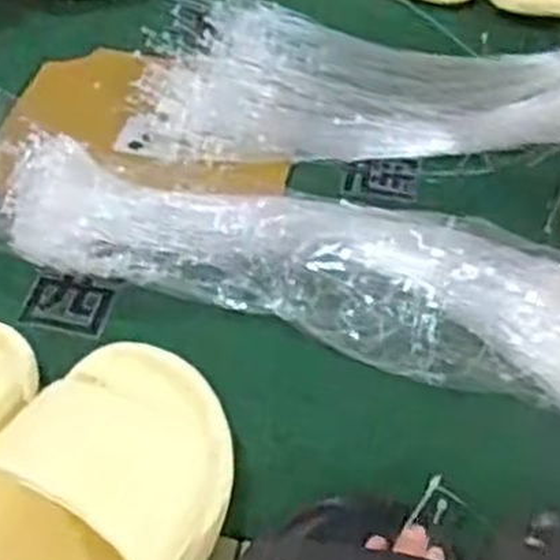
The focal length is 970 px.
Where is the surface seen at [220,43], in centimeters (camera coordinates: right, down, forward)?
(-4.7, -18.8, 77.3)

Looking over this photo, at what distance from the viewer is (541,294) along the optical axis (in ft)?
1.872

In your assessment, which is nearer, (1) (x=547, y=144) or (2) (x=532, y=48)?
(1) (x=547, y=144)

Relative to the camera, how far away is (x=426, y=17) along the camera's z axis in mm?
857

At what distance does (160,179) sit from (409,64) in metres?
0.270

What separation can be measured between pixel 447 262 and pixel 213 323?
0.481ft

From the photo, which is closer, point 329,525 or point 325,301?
point 329,525

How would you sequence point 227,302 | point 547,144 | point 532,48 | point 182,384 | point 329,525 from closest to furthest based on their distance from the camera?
1. point 329,525
2. point 182,384
3. point 227,302
4. point 547,144
5. point 532,48

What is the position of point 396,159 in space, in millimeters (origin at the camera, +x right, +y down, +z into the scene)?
(86, -89, 721)

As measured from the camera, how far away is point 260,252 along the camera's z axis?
23.92 inches

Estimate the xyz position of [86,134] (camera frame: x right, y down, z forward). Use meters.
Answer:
(-0.147, -0.111, 0.741)

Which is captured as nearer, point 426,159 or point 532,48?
point 426,159

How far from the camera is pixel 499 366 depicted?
550mm

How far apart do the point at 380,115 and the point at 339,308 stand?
219 mm

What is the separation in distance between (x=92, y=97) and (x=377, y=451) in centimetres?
37.5

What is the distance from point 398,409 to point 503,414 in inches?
2.26

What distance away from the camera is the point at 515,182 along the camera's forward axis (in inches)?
27.59

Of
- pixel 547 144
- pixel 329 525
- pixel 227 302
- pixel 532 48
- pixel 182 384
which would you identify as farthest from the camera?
pixel 532 48

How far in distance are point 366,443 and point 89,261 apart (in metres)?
0.194

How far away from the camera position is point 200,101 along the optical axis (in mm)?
712

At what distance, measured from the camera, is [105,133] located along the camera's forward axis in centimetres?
75.0

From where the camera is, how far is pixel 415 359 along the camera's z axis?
562 mm

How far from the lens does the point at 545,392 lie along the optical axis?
0.537 m
